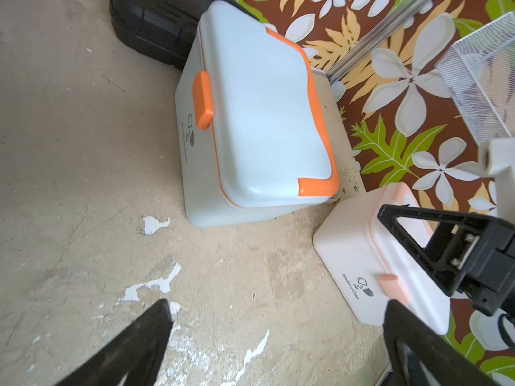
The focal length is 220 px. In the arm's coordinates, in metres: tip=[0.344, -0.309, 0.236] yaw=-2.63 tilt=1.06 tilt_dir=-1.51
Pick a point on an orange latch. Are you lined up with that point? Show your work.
Orange latch: at (203, 97)
Where the gripper would land if lowered vertically: (161, 304)
Offset right in the picture ≈ -0.027 m, ignoring height (the point only appears right of the landing spot because of the viewpoint)
Offset up in the picture ≈ 0.170 m
Picture right, in the arm's axes = (cos(yaw), sin(yaw)) = (cos(-2.63), sin(-2.63)) = (-0.872, -0.490)
Picture up, in the arm's axes = (-sin(yaw), cos(yaw)) = (0.490, -0.872)
Move = offset right × picture right + offset up × picture up = -0.027 × (-0.872, -0.490) + 0.170 × (0.490, -0.872) = (0.107, -0.135) m
Target = tip + move = (0.344, -0.309) + (0.107, -0.135) = (0.451, -0.444) m
Length of the move = √(0.107² + (-0.135)²) = 0.172 m
Lined up (within 0.02 m)? 0.172 ≥ 0.02, so no
